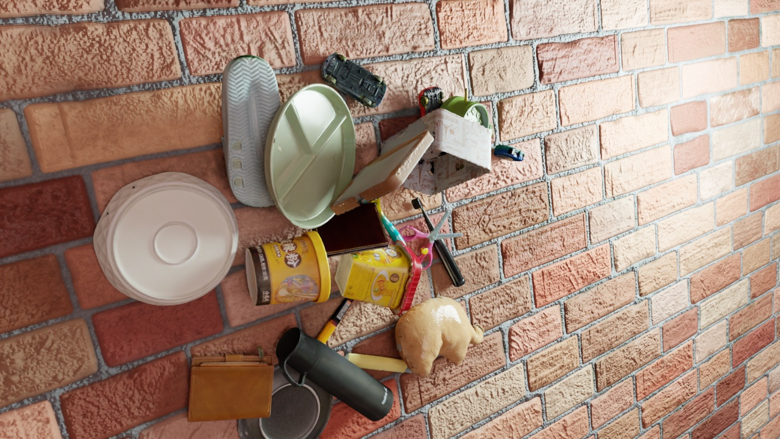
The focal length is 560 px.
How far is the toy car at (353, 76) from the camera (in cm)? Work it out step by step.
Edge pixels: (322, 62), (383, 97)
Physical span ≈ 12.0 cm
Span in pixels = sqrt((383 - 322)^2 + (97 - 62)^2) = 70 px
Depth = focal length * physical span / span in pixels = 560 * 12.0 / 70 = 96.0 cm
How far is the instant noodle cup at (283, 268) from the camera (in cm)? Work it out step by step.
Edge pixels: (245, 268), (329, 268)
Physical span ≈ 13.5 cm
Span in pixels = 329 - 245 = 84 px
Depth = focal length * physical span / span in pixels = 560 * 13.5 / 84 = 90.0 cm
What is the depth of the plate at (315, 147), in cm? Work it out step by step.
Edge pixels: (313, 84), (306, 229)
Physical span ≈ 23.2 cm
Span in pixels = sqrt((313 - 306)^2 + (229 - 84)^2) = 145 px
Depth = focal length * physical span / span in pixels = 560 * 23.2 / 145 = 89.6 cm
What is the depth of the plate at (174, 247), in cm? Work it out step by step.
Edge pixels: (93, 239), (238, 239)
Physical span ≈ 21.7 cm
Span in pixels = 238 - 93 = 145 px
Depth = focal length * physical span / span in pixels = 560 * 21.7 / 145 = 83.8 cm
